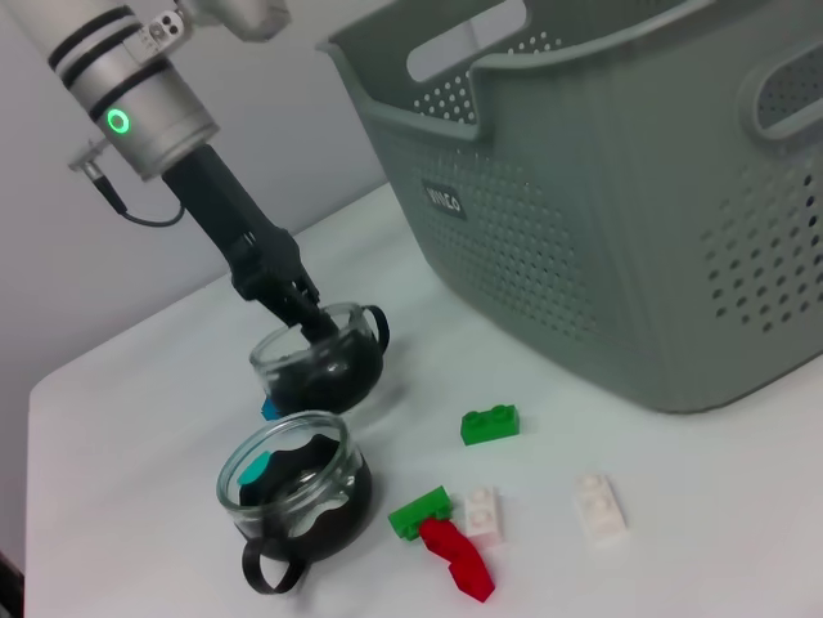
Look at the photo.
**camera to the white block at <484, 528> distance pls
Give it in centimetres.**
Roughly 36.9 centimetres.

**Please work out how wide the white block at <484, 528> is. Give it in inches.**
Just about 0.6 inches.

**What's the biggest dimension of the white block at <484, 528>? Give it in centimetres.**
Approximately 3.0 centimetres.

